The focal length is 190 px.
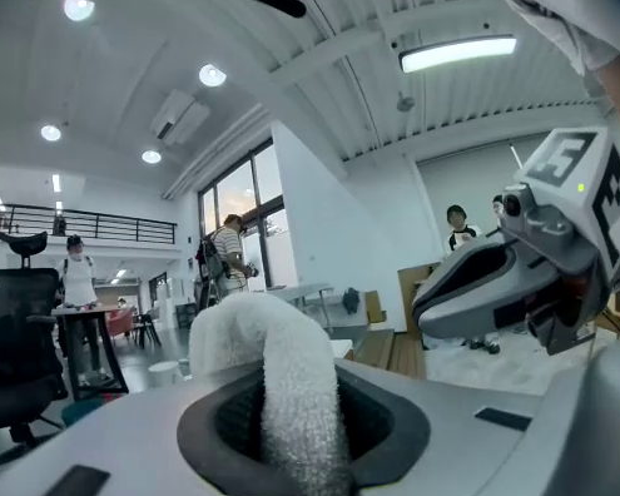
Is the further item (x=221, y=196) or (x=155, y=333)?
(x=221, y=196)

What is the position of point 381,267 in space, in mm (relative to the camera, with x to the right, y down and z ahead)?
(1141, 296, 2935)

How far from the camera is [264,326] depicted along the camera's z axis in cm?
8.9

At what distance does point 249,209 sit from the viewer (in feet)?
15.727

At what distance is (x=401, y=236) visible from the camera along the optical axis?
282.4 cm

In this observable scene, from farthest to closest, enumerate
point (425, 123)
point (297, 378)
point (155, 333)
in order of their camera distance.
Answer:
point (155, 333), point (425, 123), point (297, 378)

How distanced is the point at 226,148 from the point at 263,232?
9.155 feet

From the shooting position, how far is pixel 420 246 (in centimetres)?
267.8

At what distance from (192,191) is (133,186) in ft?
6.618

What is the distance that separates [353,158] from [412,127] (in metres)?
1.102

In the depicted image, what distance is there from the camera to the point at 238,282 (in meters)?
1.882

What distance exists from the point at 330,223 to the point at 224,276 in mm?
2148

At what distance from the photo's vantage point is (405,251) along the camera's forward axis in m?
2.780

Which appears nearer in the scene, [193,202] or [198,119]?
[198,119]

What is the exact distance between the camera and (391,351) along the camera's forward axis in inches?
77.96

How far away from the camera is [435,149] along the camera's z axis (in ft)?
8.540

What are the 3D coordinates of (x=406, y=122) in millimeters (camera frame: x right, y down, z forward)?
(1414, -1858, 2416)

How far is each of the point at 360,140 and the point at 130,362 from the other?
16.782 ft

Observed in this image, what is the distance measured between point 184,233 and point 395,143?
6462mm

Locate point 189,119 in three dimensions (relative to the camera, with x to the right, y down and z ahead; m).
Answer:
(-2.957, -3.368, 3.871)

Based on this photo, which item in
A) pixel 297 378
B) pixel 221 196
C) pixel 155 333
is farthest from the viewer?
pixel 221 196

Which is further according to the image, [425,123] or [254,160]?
[254,160]

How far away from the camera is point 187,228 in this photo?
18.722 feet
